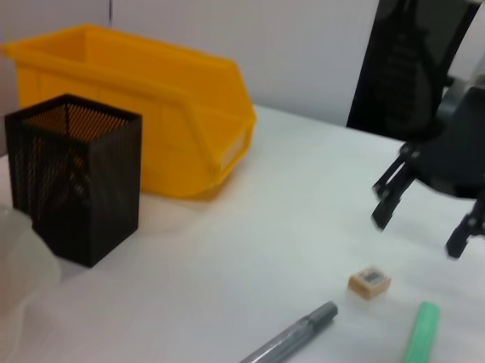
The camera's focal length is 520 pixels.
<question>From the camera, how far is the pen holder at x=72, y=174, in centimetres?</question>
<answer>36.9 centimetres from the camera.</answer>
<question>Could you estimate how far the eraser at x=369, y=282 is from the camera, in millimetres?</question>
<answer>Approximately 430 millimetres.</answer>
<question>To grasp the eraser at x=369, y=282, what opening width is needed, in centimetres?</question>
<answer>2.7 centimetres, roughly.</answer>
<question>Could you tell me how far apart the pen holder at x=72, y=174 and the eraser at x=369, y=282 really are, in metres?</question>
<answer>approx 0.247 metres</answer>
